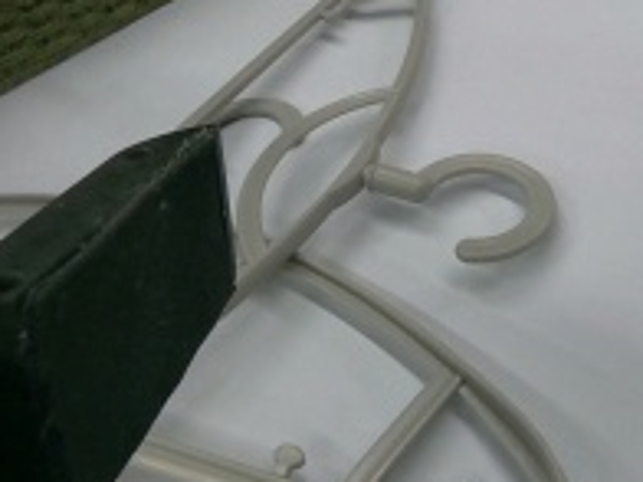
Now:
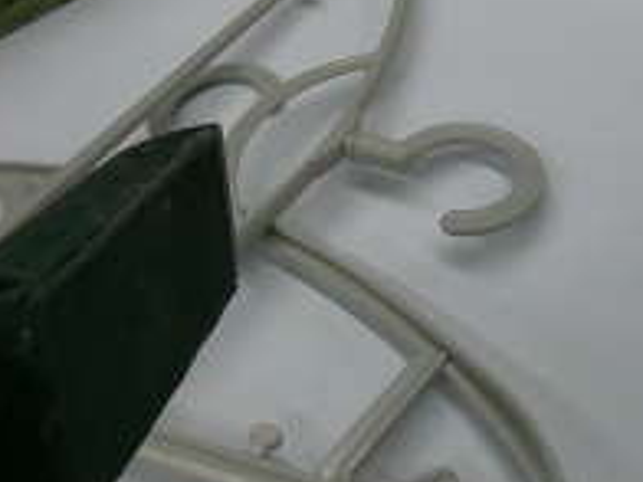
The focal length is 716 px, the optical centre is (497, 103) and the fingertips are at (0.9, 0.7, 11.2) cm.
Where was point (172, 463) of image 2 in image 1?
out of view
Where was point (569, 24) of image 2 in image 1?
[579, 56]
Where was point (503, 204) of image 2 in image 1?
[516, 232]
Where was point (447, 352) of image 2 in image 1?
[462, 375]
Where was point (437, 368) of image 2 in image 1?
[452, 391]
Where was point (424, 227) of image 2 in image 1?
[440, 255]
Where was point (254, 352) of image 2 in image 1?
[278, 376]
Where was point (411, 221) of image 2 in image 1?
[427, 249]
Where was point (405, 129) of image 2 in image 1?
[421, 160]
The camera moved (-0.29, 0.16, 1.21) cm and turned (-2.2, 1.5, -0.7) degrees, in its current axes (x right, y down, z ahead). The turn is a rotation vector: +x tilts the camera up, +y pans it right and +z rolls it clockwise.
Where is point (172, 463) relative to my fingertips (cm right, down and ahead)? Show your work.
In image 1: out of view, so can't triangulate
Depth by eye ≈ 21.4 cm
Right of the camera ≈ -9.8 cm
Down from the camera ≈ 10.9 cm
From the fingertips = (right, down, depth) - fingertips = (-9.8, 10.9, 21.4) - (0.9, 0.7, 11.2) = (-10.7, 10.2, 10.2) cm
If I closed now, would that point be between the fingertips? no
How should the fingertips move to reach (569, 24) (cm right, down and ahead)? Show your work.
In image 1: (579, 56)
Lens distortion: small
With the camera's turn undone = (579, 56) rotated by (2.2, -1.5, 0.7) degrees = (561, 29)
Disparity in x = 561 - 569 = -8 px, too small to triangulate
Depth by eye ≈ 37.4 cm
Right of the camera = (x - centre x) × depth / focal length = (569 - 497) × 37.4 / 716 = 3.8 cm
Down from the camera = (y - centre y) × depth / focal length = (24 - 103) × 37.4 / 716 = -4.1 cm
From the fingertips = (right, down, depth) - fingertips = (3.8, -4.1, 37.4) - (0.9, 0.7, 11.2) = (2.9, -4.8, 26.2) cm
If I closed now, would that point be between the fingertips? no
